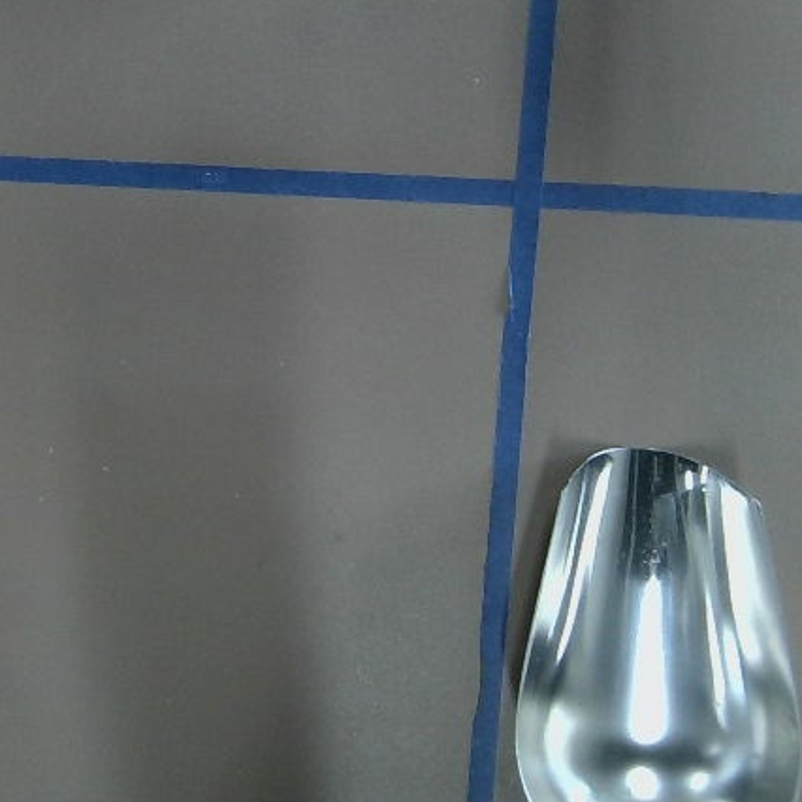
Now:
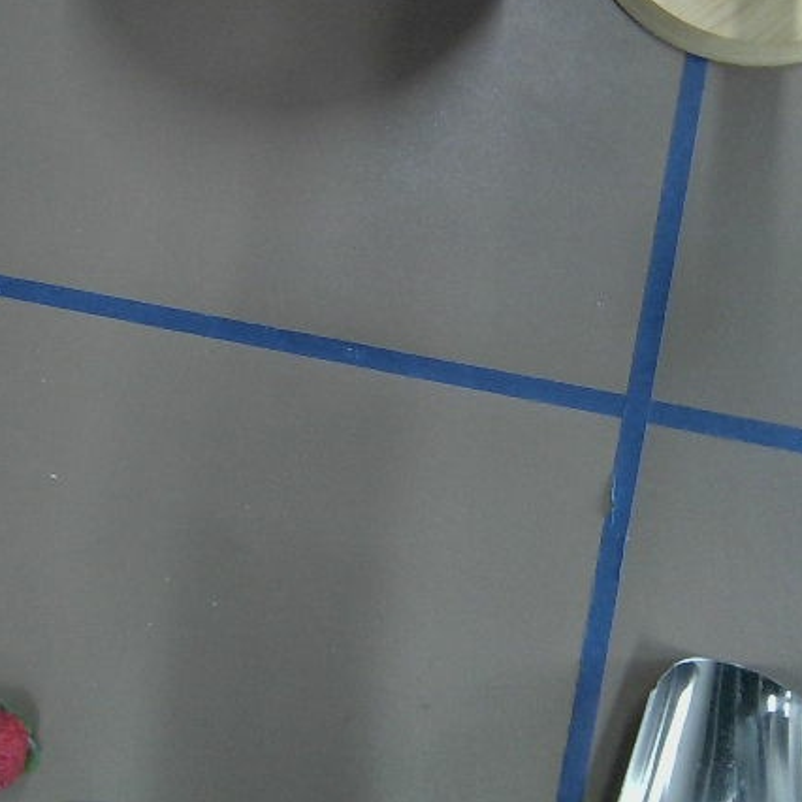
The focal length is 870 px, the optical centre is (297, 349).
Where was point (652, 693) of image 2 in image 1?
[564, 491]
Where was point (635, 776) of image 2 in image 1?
[554, 574]
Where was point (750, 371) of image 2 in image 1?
[647, 135]
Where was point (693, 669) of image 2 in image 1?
[607, 460]
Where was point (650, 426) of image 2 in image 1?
[544, 210]
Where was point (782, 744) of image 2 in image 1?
[701, 519]
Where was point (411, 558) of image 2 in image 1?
[305, 390]
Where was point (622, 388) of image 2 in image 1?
[510, 174]
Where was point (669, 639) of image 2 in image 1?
[581, 433]
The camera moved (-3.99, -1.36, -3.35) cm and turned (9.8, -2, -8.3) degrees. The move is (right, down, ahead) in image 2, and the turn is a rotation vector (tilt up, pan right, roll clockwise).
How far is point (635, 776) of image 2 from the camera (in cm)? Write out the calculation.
In image 1: (554, 574)
Lens distortion: small
Corrected for the turn = (554, 574) rotated by (-9.8, 2, 8.3) degrees = (556, 786)
Shift in x = 556 - 635 = -79 px
Pixels from centre = 556 - 297 = 259 px
Depth = (focal length * move right - pixels from centre * move ahead) / shift = (870 * (-3.99) - 259 * (-3.35)) / (-79) = (-3471.3 - (-867.65)) / (-79) = -2603.65 / (-79) = 33.0 cm
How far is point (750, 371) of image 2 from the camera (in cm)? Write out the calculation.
In image 1: (647, 135)
Lens distortion: small
Corrected for the turn = (647, 135) rotated by (-9.8, 2, 8.3) degrees = (691, 339)
Shift in x = 691 - 750 = -59 px
Pixels from centre = 691 - 297 = 394 px
Depth = (focal length * move right - pixels from centre * move ahead) / shift = (870 * (-3.99) - 394 * (-3.35)) / (-59) = (-3471.3 - (-1319.9)) / (-59) = -2151.4 / (-59) = 36.5 cm
